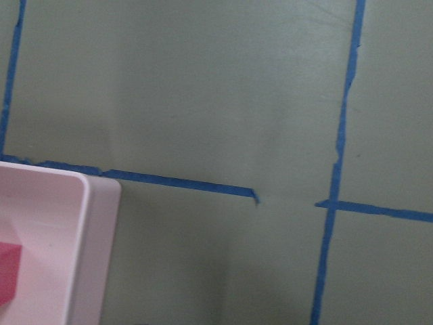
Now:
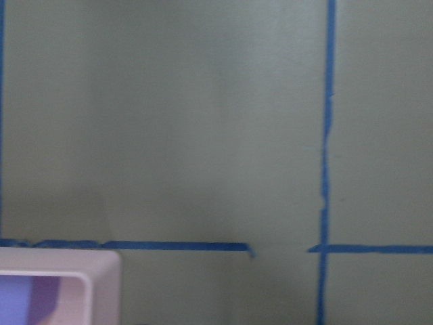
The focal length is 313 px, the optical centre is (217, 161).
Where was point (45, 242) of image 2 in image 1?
[46, 164]
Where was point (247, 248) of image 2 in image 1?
[253, 194]
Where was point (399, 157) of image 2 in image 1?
[422, 118]
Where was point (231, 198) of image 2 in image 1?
[242, 140]
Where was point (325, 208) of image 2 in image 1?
[338, 163]
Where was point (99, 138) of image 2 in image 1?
[115, 64]
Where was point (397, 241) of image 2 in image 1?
[410, 206]
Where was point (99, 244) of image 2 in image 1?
[100, 171]
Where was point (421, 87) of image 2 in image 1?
out of view
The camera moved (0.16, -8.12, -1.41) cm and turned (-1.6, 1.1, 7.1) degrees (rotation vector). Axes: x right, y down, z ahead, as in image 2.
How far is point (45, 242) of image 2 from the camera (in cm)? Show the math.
Match in image 1: (46, 164)
Lens distortion: small
Corrected for the turn = (46, 164) rotated by (1.6, -1.1, -7.1) degrees = (39, 177)
Shift in y = 177 - 242 = -65 px
Pixels from centre = 177 - 161 = 16 px
Depth = (focal length * move down - pixels from centre * move ahead) / shift = (313 * (-8.12) - 16 * (-1.41)) / (-65) = (-2541.56 - (-22.56)) / (-65) = -2519 / (-65) = 38.8 cm
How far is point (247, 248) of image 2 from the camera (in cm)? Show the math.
Match in image 1: (253, 194)
Lens distortion: small
Corrected for the turn = (253, 194) rotated by (1.6, -1.1, -7.1) degrees = (250, 181)
Shift in y = 181 - 248 = -67 px
Pixels from centre = 181 - 161 = 20 px
Depth = (focal length * move down - pixels from centre * move ahead) / shift = (313 * (-8.12) - 20 * (-1.41)) / (-67) = (-2541.56 - (-28.2)) / (-67) = -2513.36 / (-67) = 37.5 cm
